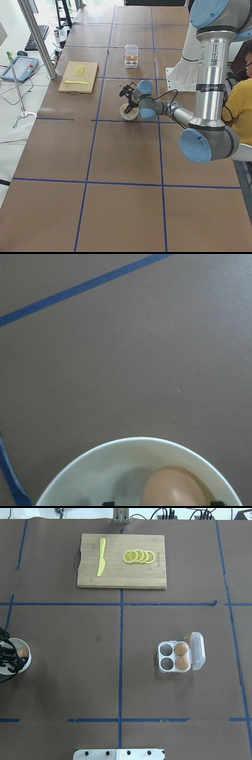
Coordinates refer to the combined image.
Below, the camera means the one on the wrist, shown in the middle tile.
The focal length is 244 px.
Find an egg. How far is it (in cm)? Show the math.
Position in the image: (172, 487)
Endpoints: (145, 486), (202, 486)
Size in pixels = 202 - 145 = 57 px
Real size ≈ 3.8 cm
Distance = focal length × real size / size in pixels = 244 × 3.8 / 57 = 16.3 cm
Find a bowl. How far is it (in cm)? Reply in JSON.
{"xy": [140, 439], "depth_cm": 16.4}
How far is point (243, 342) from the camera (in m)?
0.231
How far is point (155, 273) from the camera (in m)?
0.254
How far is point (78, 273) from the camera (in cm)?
24.6
